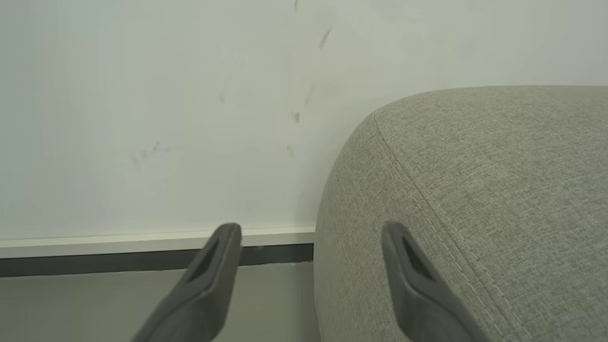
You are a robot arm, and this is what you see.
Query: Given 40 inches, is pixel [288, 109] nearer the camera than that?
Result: yes
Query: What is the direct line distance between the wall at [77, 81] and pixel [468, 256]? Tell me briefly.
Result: Somewhere around 16.7 inches.
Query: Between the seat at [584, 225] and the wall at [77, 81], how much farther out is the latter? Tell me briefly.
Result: Close to 10.5 inches.
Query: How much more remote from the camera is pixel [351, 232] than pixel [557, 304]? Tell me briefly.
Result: Looks like 5.0 inches.
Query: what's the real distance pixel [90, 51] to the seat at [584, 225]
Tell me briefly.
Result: Straight line: 17.5 inches.
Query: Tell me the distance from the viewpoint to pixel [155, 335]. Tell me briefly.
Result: It's roughly 2.8 inches from the lens.
